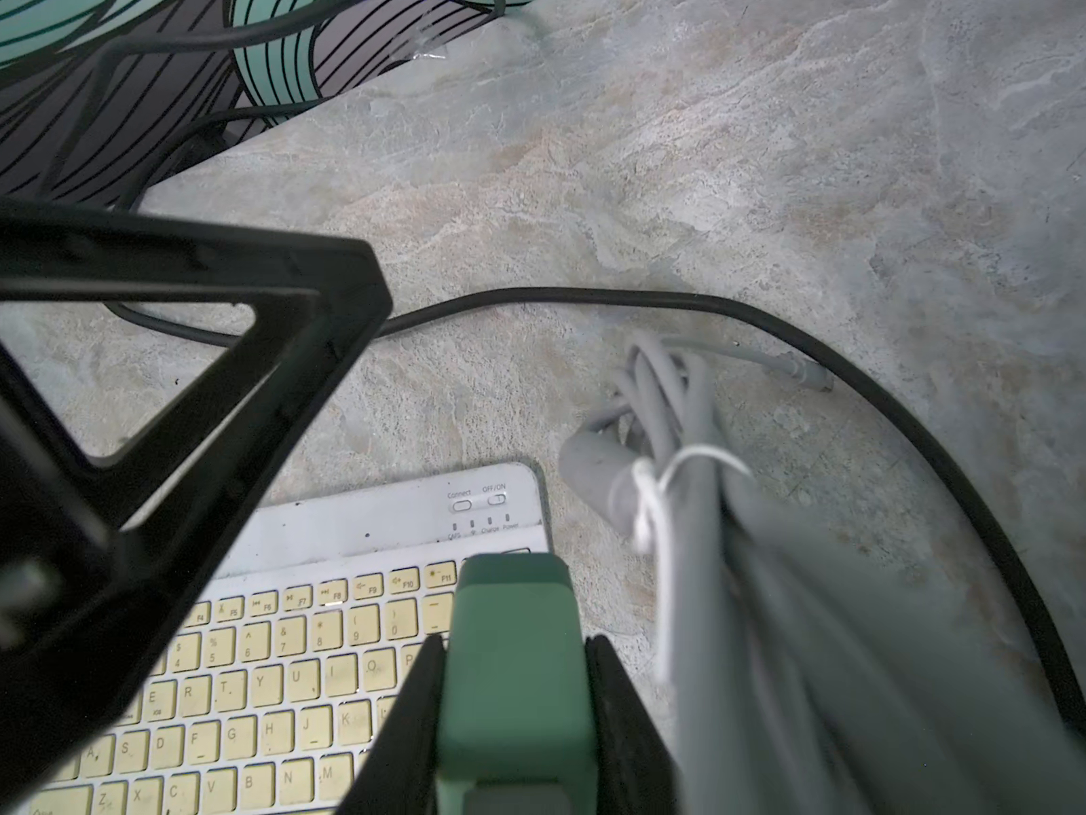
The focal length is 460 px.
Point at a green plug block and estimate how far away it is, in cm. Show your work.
Location: (518, 734)
Endpoints: (443, 684), (588, 684)
Span in pixels = 588 - 443 = 145 px
Actual span ~ 2.4 cm
Distance from the camera = focal length * actual span / span in pixels = 460 * 2.4 / 145 = 7.6 cm
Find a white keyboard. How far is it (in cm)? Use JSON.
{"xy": [250, 725], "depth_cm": 19.3}
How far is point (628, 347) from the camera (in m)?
0.218
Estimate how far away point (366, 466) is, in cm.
22.3
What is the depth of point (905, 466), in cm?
18.9
